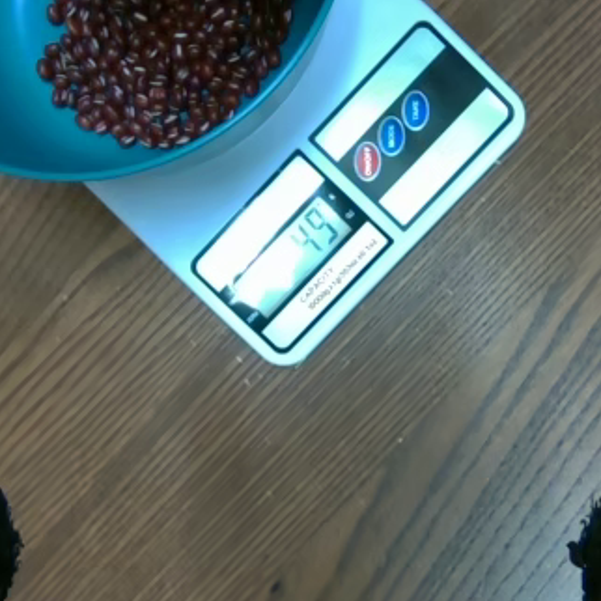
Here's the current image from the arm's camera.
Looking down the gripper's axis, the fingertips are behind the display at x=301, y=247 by 169mm.
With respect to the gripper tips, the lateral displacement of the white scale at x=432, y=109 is 50mm to the right.
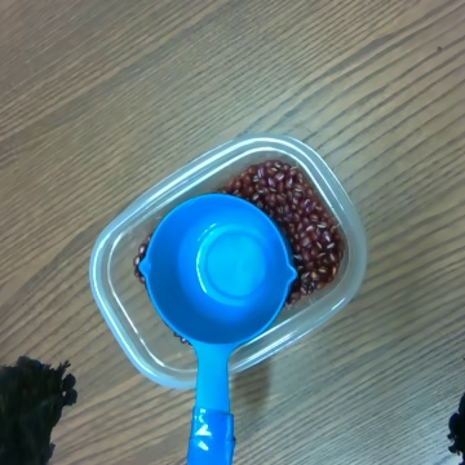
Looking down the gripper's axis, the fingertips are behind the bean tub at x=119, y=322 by 135mm.
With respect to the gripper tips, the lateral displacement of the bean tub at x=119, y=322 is 90mm to the left.
